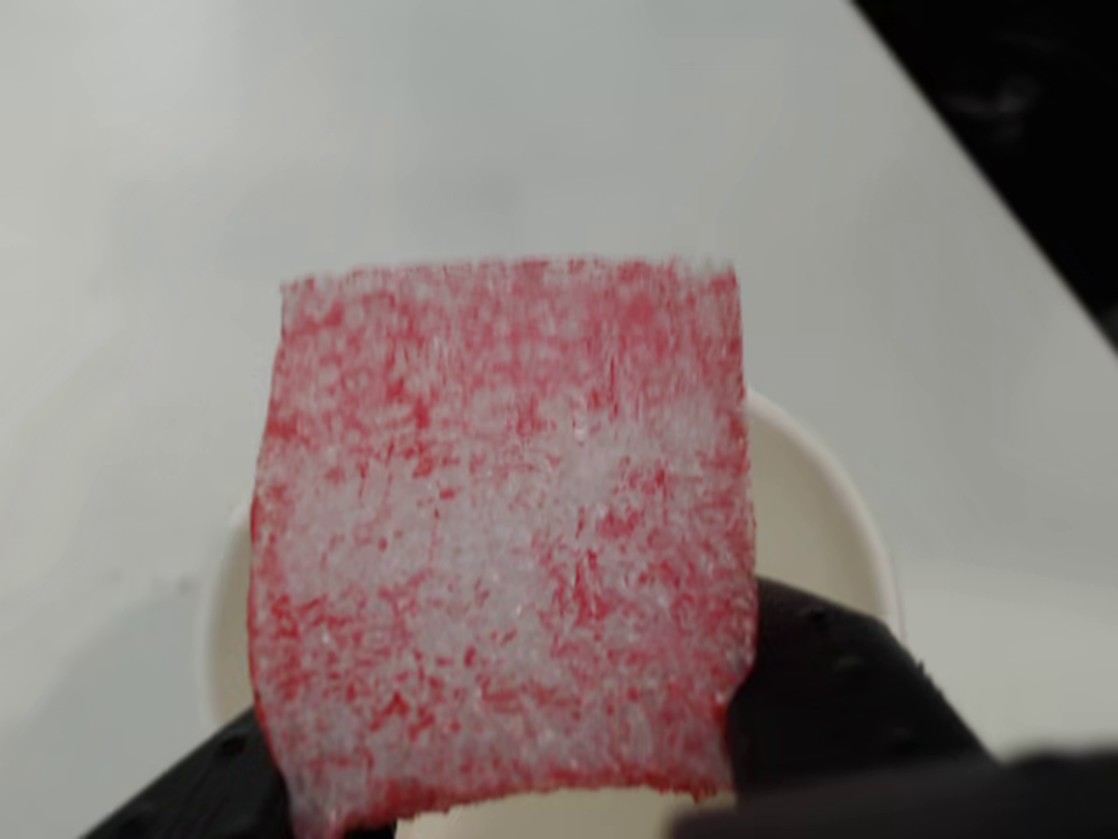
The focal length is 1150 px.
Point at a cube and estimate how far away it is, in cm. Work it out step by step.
Pixel: (507, 544)
Opposite edges: (481, 263), (515, 791)
Size in the image = √((515 − 481)² + (791 − 263)²) = 529 px
Real size ≈ 4.4 cm
Depth = focal length × real size ÷ size in the image = 1150 × 4.4 ÷ 529 = 9.6 cm
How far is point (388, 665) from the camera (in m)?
0.089
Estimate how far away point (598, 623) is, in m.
0.091
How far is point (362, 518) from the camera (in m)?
0.092
